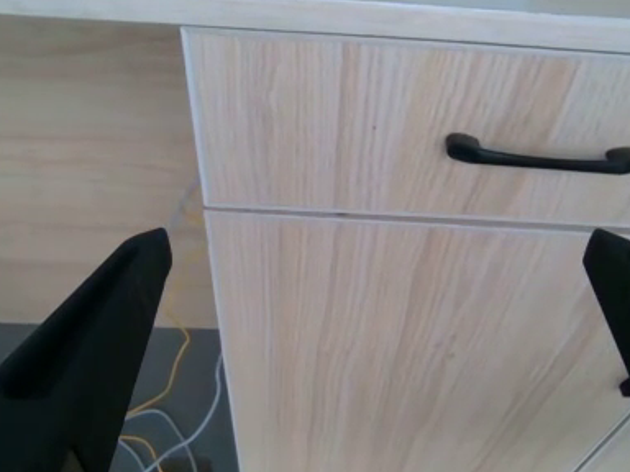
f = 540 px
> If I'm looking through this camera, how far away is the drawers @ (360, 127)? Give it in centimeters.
33.0
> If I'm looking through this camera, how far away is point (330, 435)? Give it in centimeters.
61.5
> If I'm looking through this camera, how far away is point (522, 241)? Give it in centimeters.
39.1
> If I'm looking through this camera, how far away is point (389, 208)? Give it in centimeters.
37.4
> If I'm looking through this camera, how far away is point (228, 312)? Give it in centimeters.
46.0
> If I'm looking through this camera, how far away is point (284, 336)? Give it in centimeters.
48.1
